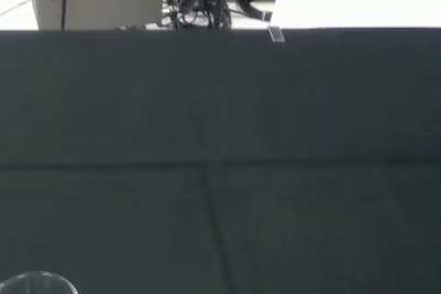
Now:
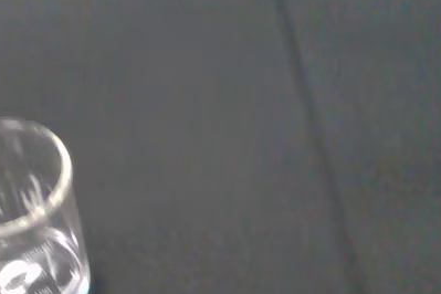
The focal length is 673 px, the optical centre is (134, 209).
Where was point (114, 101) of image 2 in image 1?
[95, 254]
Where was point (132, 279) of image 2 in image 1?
out of view
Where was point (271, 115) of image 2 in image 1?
[202, 269]
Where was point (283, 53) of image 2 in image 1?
[210, 226]
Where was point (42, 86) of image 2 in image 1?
[44, 241]
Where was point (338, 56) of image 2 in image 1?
[246, 230]
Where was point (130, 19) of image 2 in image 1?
[105, 195]
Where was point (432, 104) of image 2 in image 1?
[306, 266]
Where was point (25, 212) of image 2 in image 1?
out of view
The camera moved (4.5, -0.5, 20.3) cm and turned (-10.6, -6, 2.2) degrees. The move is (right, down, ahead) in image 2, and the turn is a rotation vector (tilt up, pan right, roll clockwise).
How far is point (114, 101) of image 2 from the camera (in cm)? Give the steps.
Same point in image 1: (95, 254)
Lens distortion: small
Corrected for the turn = (95, 254) rotated by (10.6, 6, -2.2) degrees = (165, 129)
Shift in x = 165 - 114 = 51 px
Pixels from centre = 165 - 134 = 31 px
Depth = (focal length * move right - pixels from centre * move ahead) / shift = (673 * 4.5 - 31 * 20.3) / 51 = (3028.5 - 629.3) / 51 = 2399.2 / 51 = 47.0 cm
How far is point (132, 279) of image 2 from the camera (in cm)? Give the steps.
Same point in image 1: out of view, so can't triangulate
Depth by eye ≈ 37.7 cm
